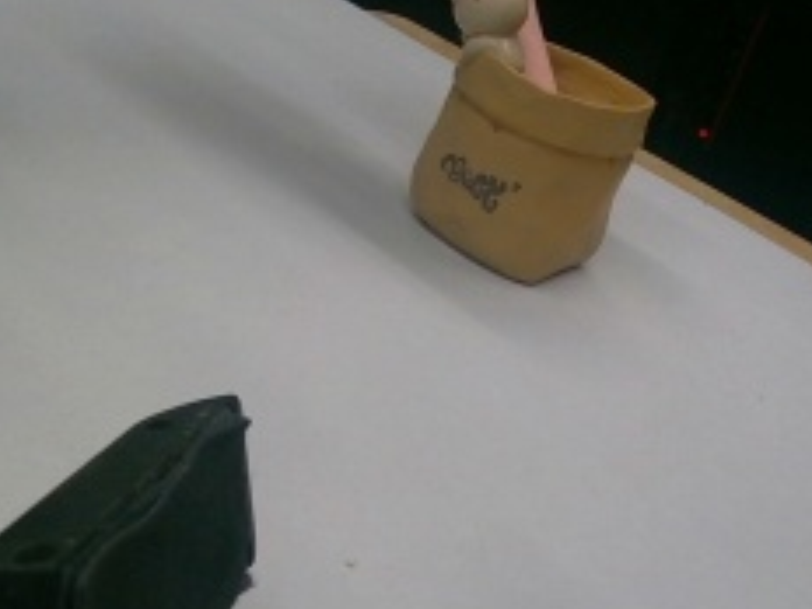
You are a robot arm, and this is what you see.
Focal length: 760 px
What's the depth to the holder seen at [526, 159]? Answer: Close to 284 millimeters.
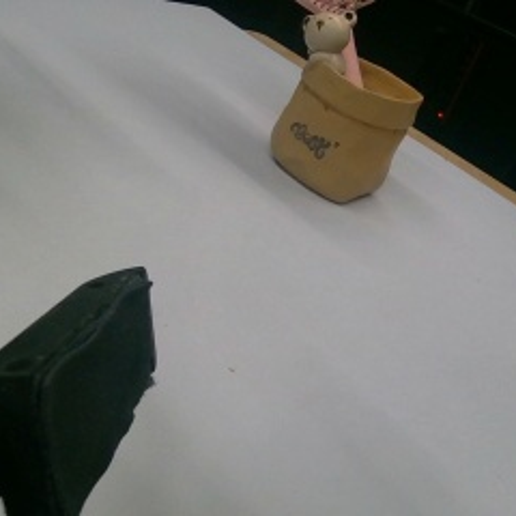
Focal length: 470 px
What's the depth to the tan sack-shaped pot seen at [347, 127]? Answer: Close to 286 millimeters.
